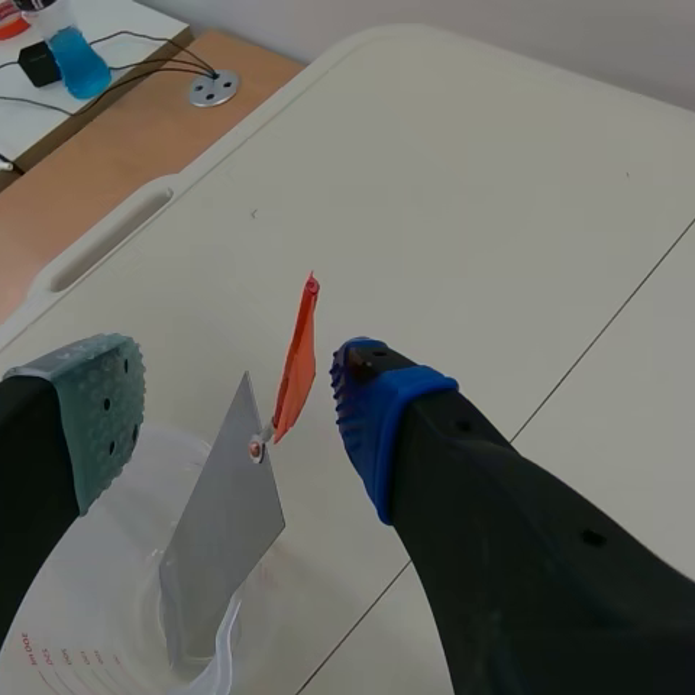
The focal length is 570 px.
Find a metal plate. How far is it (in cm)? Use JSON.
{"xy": [206, 93], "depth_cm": 78.8}
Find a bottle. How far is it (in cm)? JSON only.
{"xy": [84, 71], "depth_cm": 81.9}
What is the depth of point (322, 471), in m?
0.27
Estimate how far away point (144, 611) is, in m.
0.25
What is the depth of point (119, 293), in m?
0.35
